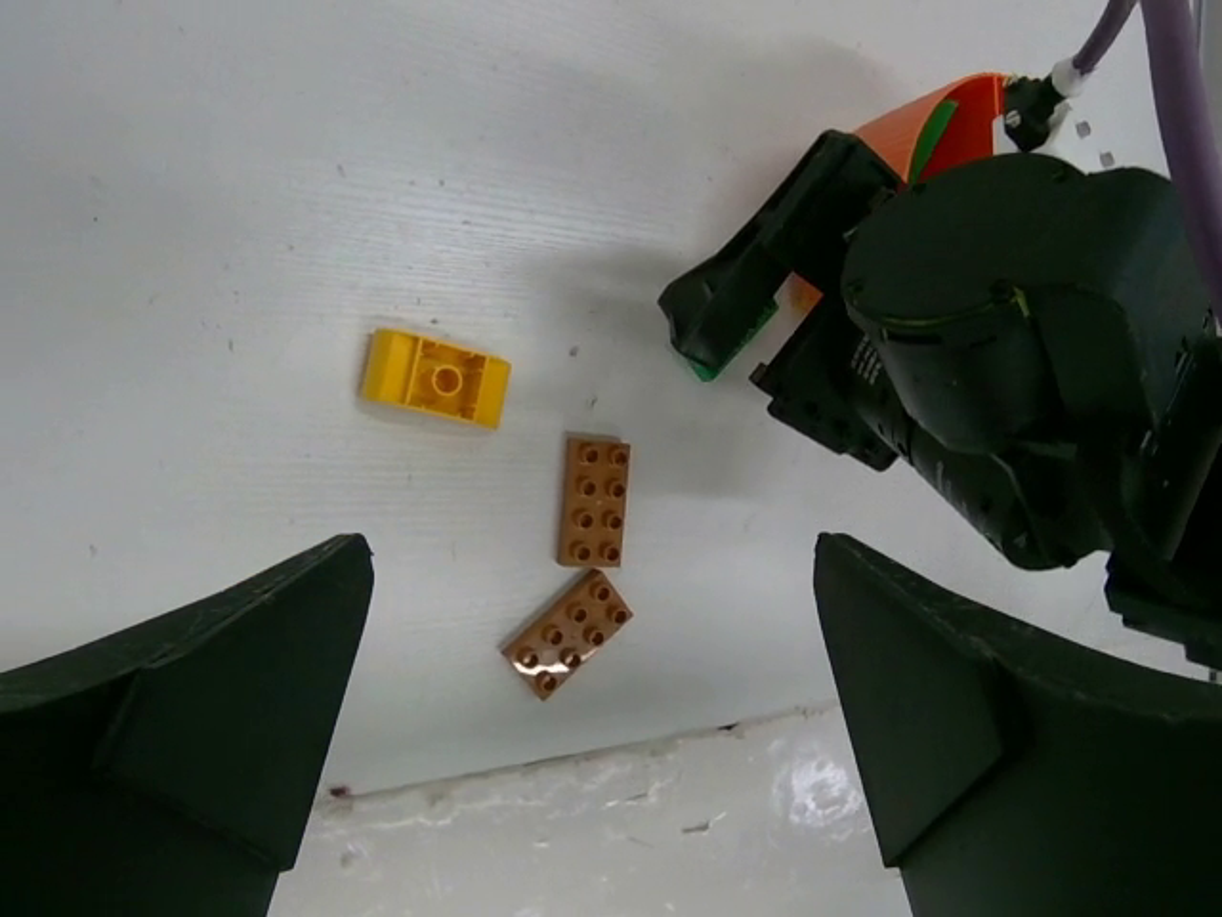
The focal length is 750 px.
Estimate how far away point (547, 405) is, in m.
0.369
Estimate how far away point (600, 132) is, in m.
0.374
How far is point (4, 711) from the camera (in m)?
0.065
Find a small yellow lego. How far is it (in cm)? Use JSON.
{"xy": [413, 371], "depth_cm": 31.6}
